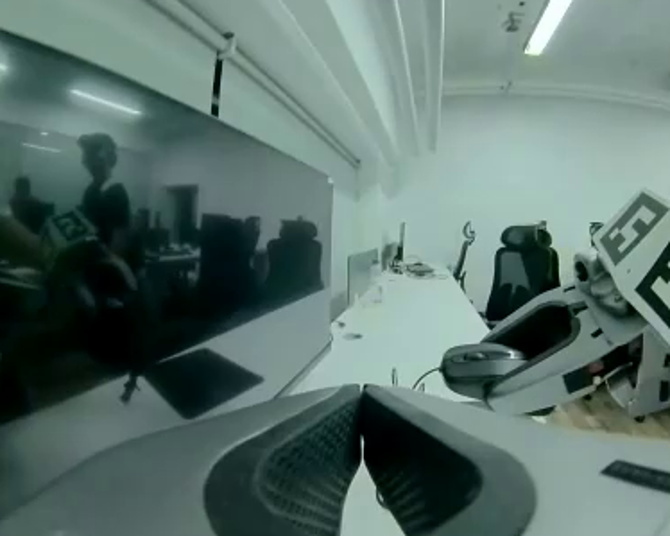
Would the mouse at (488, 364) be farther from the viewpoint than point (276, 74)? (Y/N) N
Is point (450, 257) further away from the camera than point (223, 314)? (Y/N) Y
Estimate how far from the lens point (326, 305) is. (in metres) Its depth is about 0.555 meters.
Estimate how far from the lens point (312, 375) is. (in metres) The depth is 0.666 meters.
